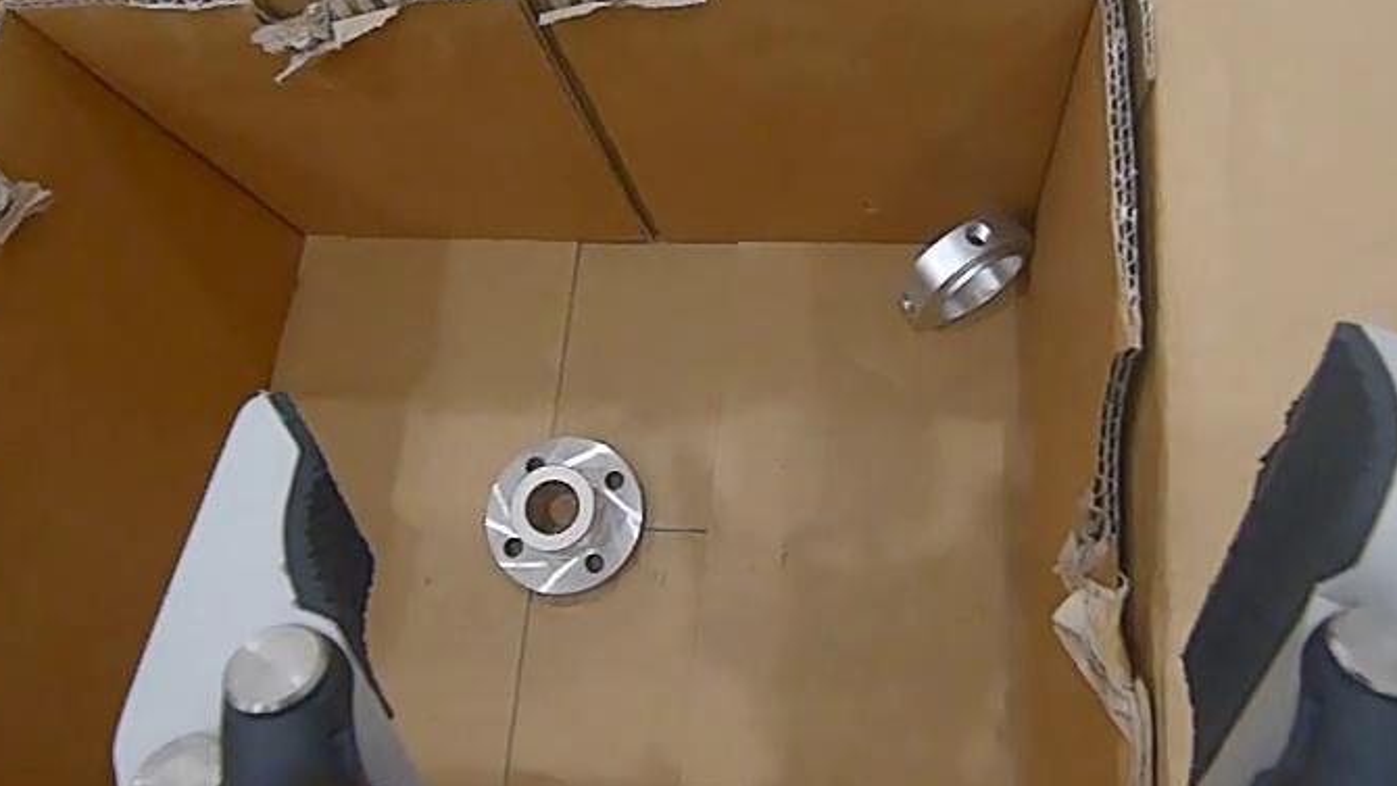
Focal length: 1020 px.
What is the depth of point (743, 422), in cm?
36.9
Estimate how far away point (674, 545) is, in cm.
35.7
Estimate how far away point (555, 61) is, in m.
0.282
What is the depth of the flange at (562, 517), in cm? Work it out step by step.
Physical size ≈ 5.4 cm
Opposite edges: (507, 573), (622, 458)
Size in pixels = √((622 - 507)² + (573 - 458)²) = 163 px
Distance from the camera = focal length · physical size / size in pixels = 1020 · 5.4 / 163 = 33.8 cm
